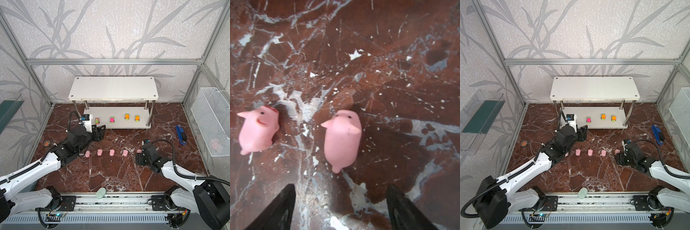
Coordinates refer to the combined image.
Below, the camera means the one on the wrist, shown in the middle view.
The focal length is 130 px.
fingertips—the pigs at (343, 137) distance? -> 0.036 m in a straight line.
